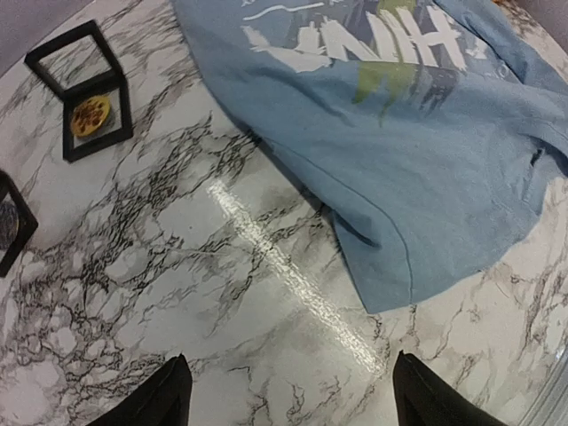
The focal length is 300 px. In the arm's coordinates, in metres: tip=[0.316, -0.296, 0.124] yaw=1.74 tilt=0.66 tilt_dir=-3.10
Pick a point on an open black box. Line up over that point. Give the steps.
Open black box: pixel (100, 143)
Going straight down, the gripper lands at: (277, 330)
Gap right in the picture ≈ -0.151 m
Gap up in the picture ≈ 0.145 m
Picture right, in the arm's axes = (cos(yaw), sin(yaw)) = (cos(1.74), sin(1.74)) = (-0.168, 0.986)
Picture up, in the arm's axes = (-sin(yaw), cos(yaw)) = (-0.986, -0.168)
Move = gap right × picture right + gap up × picture up = -0.151 × (-0.168, 0.986) + 0.145 × (-0.986, -0.168) = (-0.118, -0.173) m
New position = tip + move = (0.316, -0.296) + (-0.118, -0.173) = (0.198, -0.469) m
Distance to move = √((-0.118)² + (-0.173)²) = 0.209 m
Lined up to begin with (within 0.02 m)? 0.209 ≥ 0.02, so no
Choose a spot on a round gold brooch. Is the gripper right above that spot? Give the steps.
Round gold brooch: pixel (91, 116)
Going straight down, the gripper lands at: (277, 330)
Gap right in the picture ≈ -0.162 m
Gap up in the picture ≈ 0.169 m
Picture right, in the arm's axes = (cos(yaw), sin(yaw)) = (cos(1.74), sin(1.74)) = (-0.168, 0.986)
Picture up, in the arm's axes = (-sin(yaw), cos(yaw)) = (-0.986, -0.168)
Move = gap right × picture right + gap up × picture up = -0.162 × (-0.168, 0.986) + 0.169 × (-0.986, -0.168) = (-0.139, -0.188) m
New position = tip + move = (0.316, -0.296) + (-0.139, -0.188) = (0.177, -0.484) m
Distance to move = √((-0.139)² + (-0.188)²) = 0.234 m
Lined up (within 0.02 m)? 0.234 ≥ 0.02, so no
